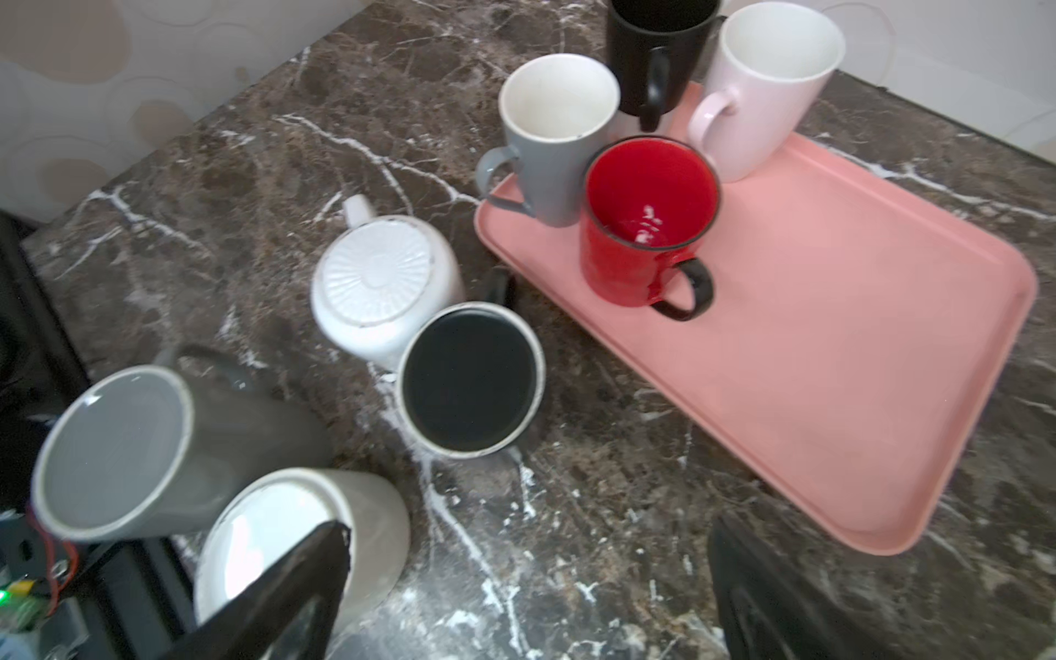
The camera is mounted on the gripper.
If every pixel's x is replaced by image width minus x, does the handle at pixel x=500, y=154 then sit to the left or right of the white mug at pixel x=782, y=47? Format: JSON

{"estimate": "right"}

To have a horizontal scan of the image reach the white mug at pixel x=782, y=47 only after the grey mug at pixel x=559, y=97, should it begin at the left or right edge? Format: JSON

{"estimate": "left"}

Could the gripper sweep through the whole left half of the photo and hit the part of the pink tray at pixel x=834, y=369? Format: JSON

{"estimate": "no"}

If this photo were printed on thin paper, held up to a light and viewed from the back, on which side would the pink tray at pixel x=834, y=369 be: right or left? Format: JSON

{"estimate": "left"}

